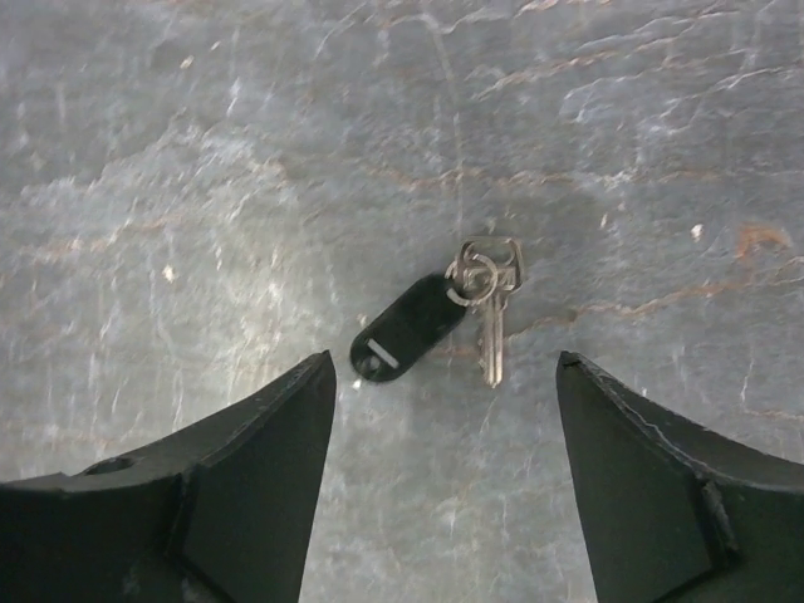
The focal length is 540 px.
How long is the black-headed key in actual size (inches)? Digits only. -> 1.7
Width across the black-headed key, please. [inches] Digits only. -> 0.8
